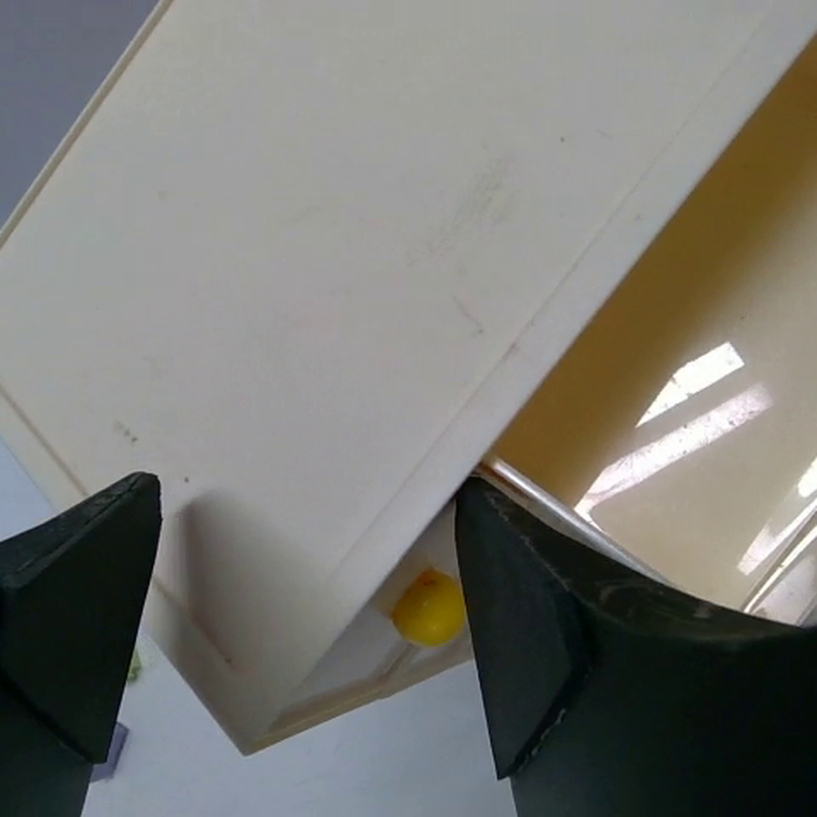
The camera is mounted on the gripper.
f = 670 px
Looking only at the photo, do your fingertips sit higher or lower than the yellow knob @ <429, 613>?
higher

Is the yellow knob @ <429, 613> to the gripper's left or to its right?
right

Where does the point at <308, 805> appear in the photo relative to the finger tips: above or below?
below

